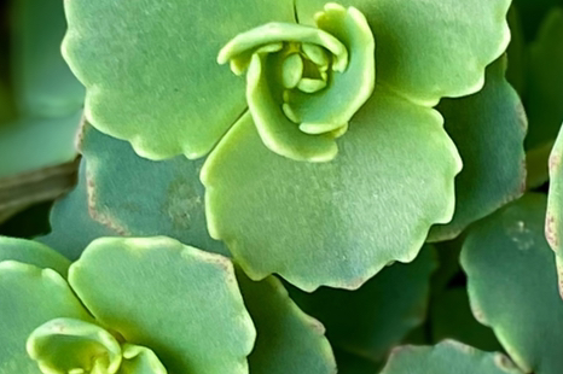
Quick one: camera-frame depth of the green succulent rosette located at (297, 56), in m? About 0.147 m.
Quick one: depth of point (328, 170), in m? About 0.149 m.
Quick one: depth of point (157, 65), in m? About 0.146 m.
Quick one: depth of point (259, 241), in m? About 0.147 m.
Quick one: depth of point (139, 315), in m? About 0.149 m.
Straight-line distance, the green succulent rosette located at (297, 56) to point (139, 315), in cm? About 2.4 cm.
